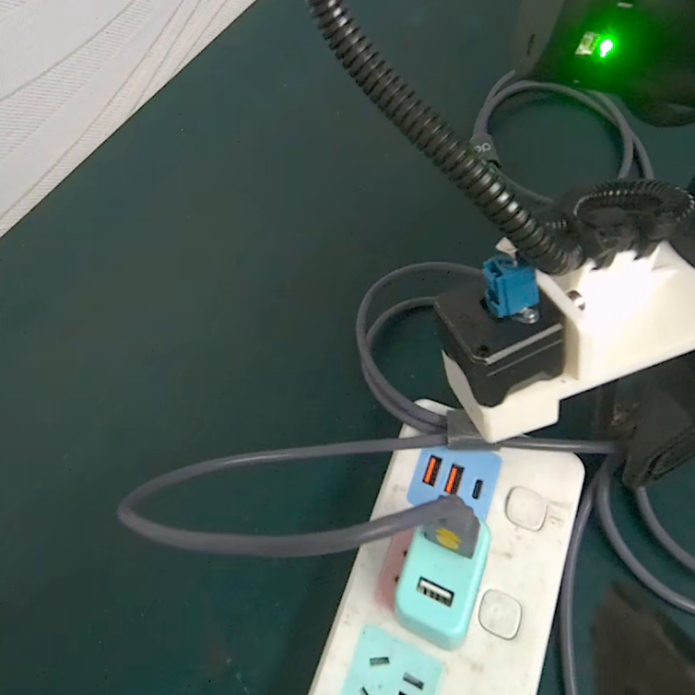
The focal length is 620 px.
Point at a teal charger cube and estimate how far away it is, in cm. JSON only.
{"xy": [439, 582], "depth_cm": 23.8}
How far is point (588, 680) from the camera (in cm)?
25.4
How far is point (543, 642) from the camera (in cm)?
24.1
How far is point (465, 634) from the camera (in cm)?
23.4
